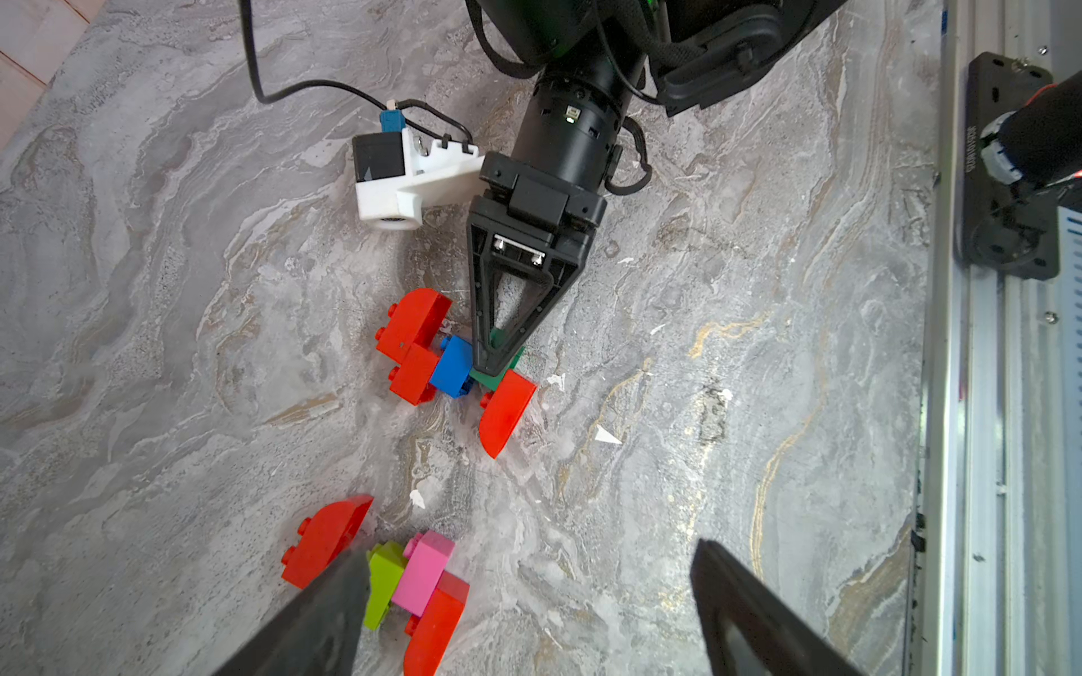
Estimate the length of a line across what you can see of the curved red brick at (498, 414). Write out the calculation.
Real size ≈ 4.6 cm
Edge pixels: (482, 444), (520, 375)
Size in the image = √((520 - 482)² + (444 - 375)²) = 79 px
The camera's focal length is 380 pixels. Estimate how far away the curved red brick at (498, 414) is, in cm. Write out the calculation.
Distance from the camera = focal length × real size / size in the image = 380 × 4.6 / 79 = 22.1 cm
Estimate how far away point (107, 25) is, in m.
0.31
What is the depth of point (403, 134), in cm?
20.8
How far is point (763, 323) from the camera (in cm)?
28.7
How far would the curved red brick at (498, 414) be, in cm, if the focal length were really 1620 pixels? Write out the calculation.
Distance from the camera = focal length × real size / size in the image = 1620 × 4.6 / 79 = 94.3 cm
